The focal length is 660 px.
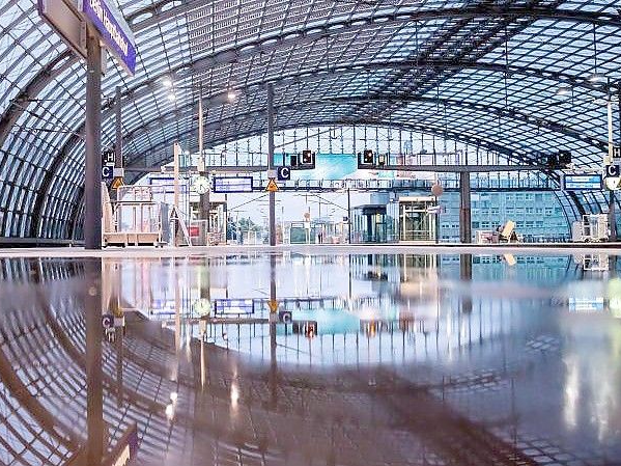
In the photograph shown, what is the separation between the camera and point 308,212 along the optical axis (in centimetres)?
5844

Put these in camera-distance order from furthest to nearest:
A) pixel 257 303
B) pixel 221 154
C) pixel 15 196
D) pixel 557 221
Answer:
pixel 557 221, pixel 221 154, pixel 15 196, pixel 257 303

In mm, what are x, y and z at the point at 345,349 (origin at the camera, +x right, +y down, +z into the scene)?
(98, 324, 1854)

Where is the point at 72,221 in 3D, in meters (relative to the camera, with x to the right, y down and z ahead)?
(-20.18, -0.97, 55.12)

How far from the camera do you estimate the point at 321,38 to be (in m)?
36.0

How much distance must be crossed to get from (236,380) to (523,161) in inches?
2563

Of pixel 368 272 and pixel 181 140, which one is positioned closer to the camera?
pixel 368 272

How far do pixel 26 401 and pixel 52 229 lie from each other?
51.8 m

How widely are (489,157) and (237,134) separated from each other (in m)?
24.0

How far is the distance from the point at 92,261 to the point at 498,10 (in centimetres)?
2743

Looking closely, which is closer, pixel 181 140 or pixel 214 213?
pixel 214 213

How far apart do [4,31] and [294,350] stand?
2791 centimetres

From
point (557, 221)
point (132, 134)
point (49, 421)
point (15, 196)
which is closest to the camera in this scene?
point (49, 421)

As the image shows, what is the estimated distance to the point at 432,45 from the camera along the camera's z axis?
3946 centimetres

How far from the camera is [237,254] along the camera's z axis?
14958mm

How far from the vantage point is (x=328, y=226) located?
46.0 metres

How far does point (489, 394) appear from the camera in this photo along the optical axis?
127 centimetres

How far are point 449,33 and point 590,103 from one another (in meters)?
17.3

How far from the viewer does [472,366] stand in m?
1.55

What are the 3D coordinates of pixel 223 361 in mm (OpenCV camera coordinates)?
(-219, 323, 1654)

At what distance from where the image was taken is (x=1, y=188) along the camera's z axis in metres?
36.8

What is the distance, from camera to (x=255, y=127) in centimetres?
5711

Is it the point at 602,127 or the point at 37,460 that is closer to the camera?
the point at 37,460
